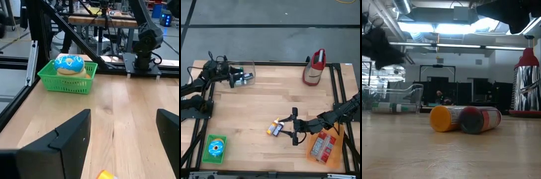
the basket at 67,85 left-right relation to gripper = left
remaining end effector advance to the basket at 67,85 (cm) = 31.8
